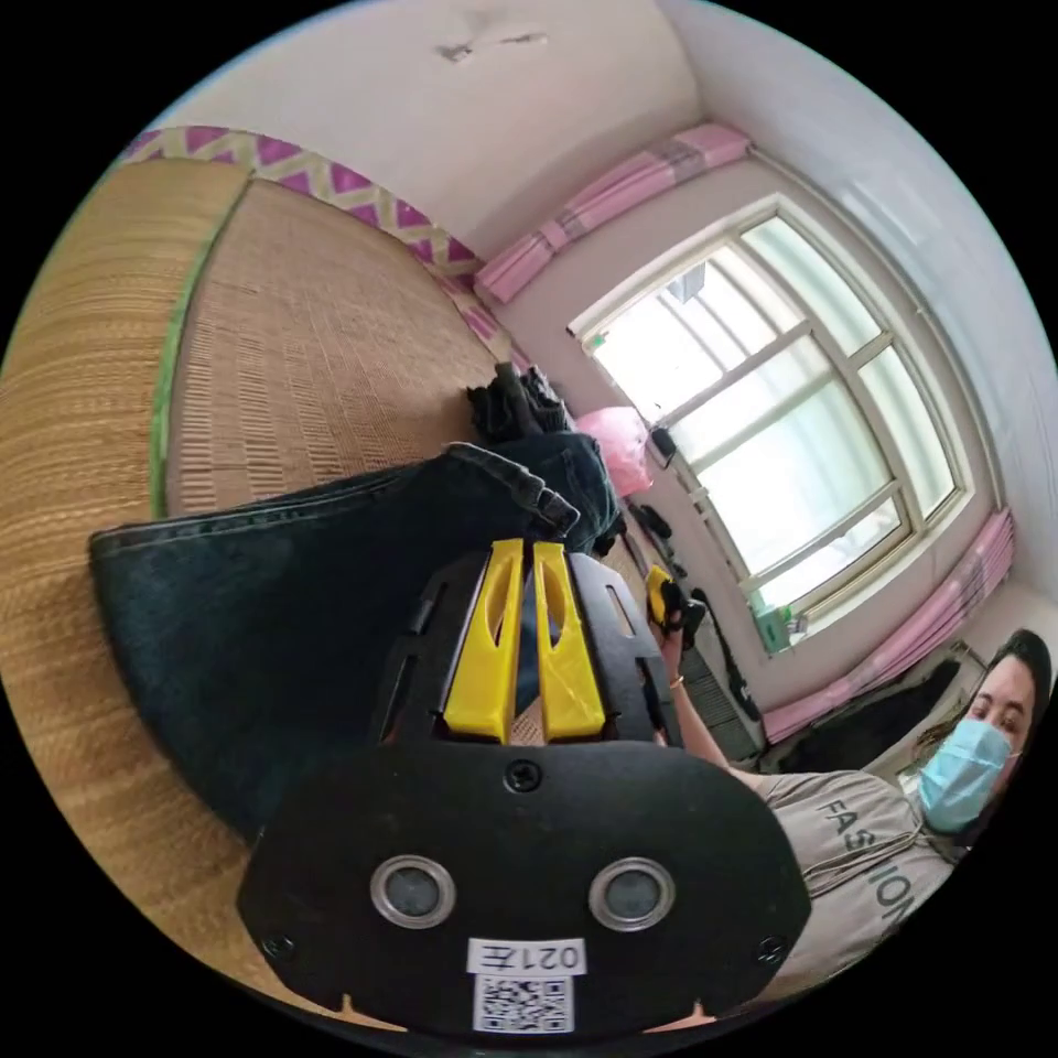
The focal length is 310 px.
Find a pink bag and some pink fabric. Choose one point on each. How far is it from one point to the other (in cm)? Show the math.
Pink bag: pixel (623, 439), depth ≈ 116.7 cm
Pink fabric: pixel (508, 266), depth ≈ 154.2 cm
Gap in the image plane ≈ 144.7 cm
Depth gap = 154.2 - 116.7 = 37.5 cm
Total distance = √(gap in the image plane² + depth gap²) = √(144.7² + 37.5²) = 149.5 cm
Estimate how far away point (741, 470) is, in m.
1.616
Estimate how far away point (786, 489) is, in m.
1.516
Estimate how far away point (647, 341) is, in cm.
167.1
